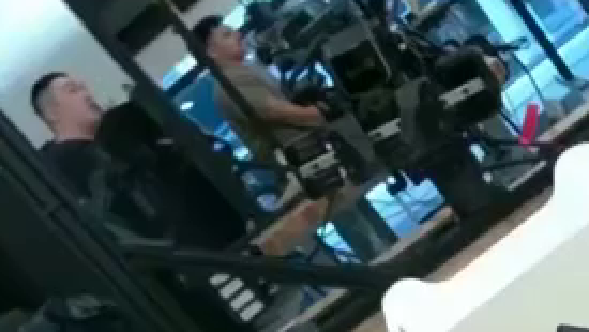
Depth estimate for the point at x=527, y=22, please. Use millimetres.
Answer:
It's about 3595 mm away.
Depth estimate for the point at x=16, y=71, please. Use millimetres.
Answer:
It's about 3461 mm away.
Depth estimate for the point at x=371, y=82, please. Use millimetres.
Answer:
It's about 587 mm away.
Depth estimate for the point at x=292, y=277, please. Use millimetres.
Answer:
It's about 790 mm away.
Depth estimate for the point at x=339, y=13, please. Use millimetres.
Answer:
It's about 607 mm away.
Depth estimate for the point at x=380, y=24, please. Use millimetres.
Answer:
It's about 588 mm away.
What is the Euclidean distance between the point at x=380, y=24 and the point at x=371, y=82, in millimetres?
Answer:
Close to 48 mm.
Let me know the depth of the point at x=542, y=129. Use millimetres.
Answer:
Estimated at 809 mm.
